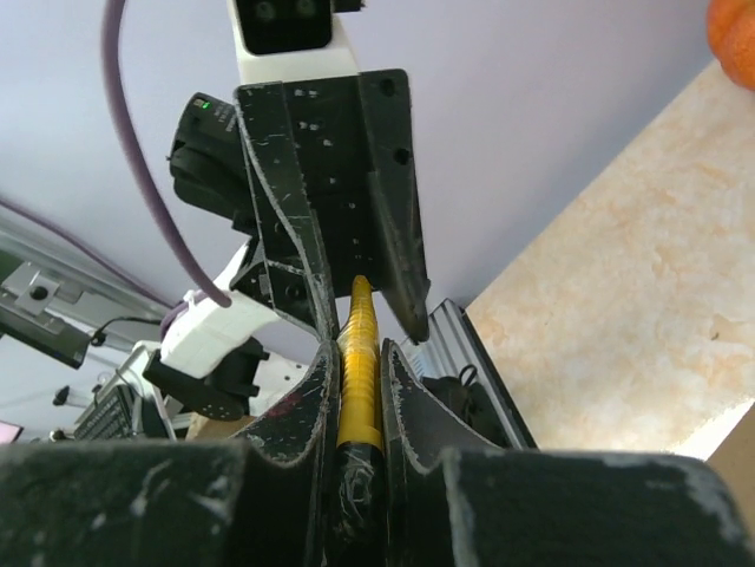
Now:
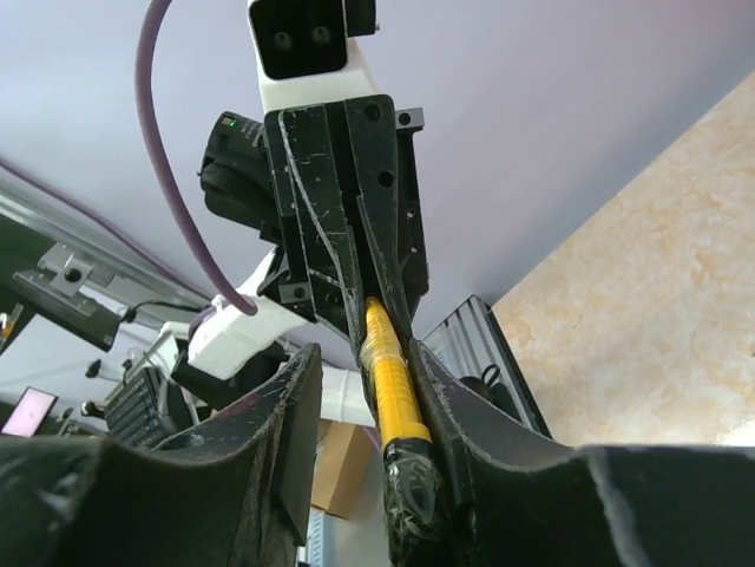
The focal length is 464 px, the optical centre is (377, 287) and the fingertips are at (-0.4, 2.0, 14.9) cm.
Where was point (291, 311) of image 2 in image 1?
[265, 305]
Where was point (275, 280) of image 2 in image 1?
[247, 273]
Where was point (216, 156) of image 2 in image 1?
[187, 140]
